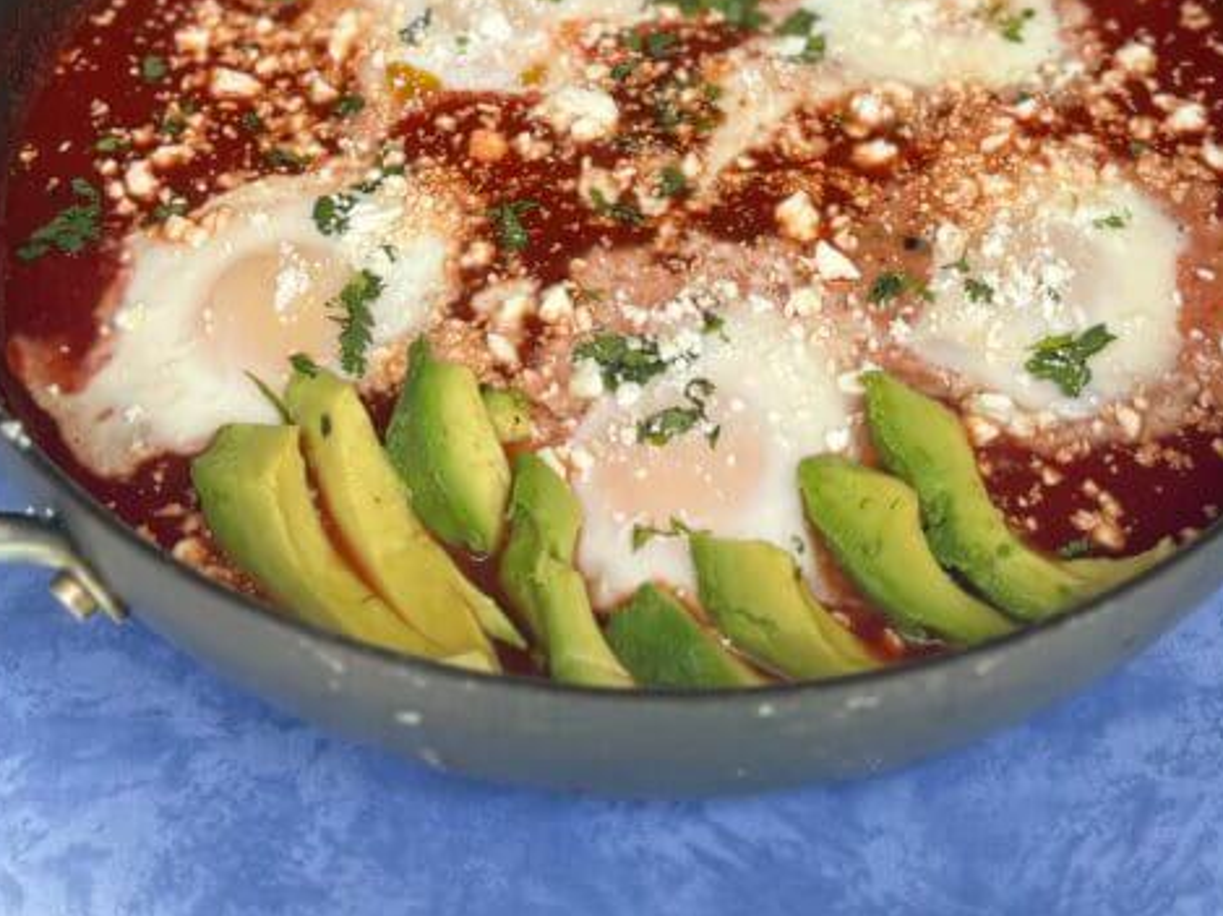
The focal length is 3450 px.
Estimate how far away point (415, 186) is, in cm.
72.9
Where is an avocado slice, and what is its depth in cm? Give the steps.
Location: (387, 523)
Edge pixels: (295, 374), (483, 666)
Apparent span = sqrt((483 - 295)^2 + (666 - 374)^2) = 347 px
Physical span: about 6.6 cm
Distance from the camera = focal length * physical span / apparent span = 3450 * 6.6 / 347 = 65.6 cm
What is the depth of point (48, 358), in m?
0.691
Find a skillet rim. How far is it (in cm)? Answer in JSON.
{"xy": [546, 687], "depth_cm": 58.9}
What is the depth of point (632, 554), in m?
0.659
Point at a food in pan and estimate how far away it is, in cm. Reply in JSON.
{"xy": [668, 236], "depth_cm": 72.0}
